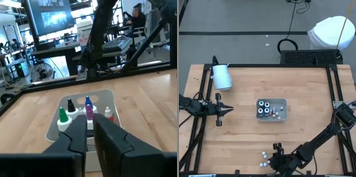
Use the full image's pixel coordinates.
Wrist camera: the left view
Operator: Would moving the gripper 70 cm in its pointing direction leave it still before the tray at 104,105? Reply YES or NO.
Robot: NO
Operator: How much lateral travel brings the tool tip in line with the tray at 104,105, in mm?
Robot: right 72 mm
